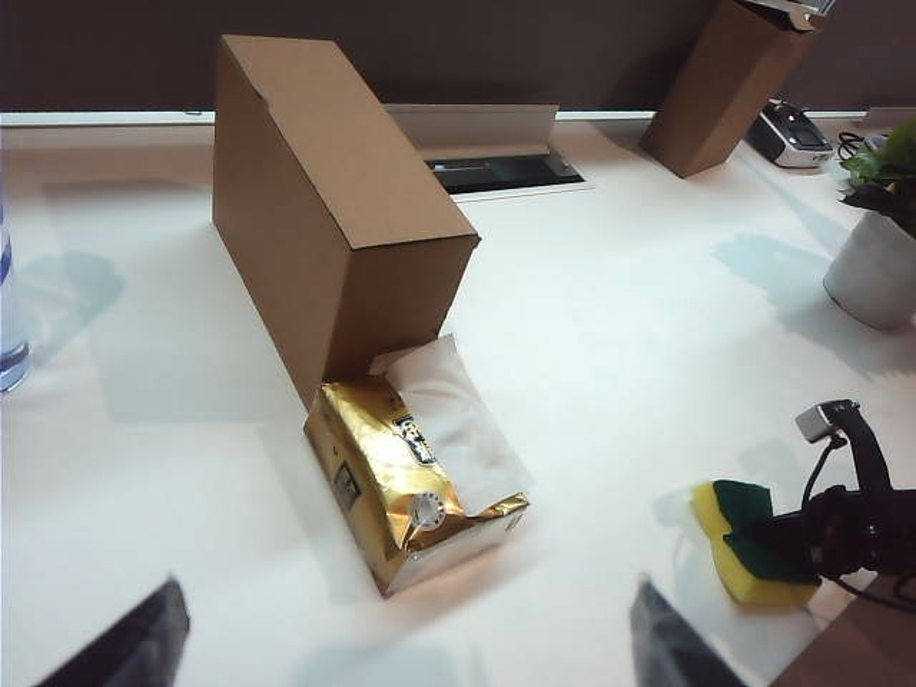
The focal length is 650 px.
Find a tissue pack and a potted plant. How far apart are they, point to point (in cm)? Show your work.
Tissue pack: at (411, 528), depth: about 39.3 cm
Potted plant: at (869, 279), depth: about 86.3 cm
Offset in the image plane: about 59.7 cm
Depth offset = 86.3 - 39.3 = 47.0 cm
Distance = sqrt(offset in the image plane^2 + depth offset^2) = sqrt(59.7^2 + 47.0^2) = 76.0 cm
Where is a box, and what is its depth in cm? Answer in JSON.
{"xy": [348, 242], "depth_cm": 37.0}
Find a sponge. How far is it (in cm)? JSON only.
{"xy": [759, 578], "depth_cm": 50.4}
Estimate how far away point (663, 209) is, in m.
0.933
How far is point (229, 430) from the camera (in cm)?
46.1
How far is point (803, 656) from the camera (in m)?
0.499
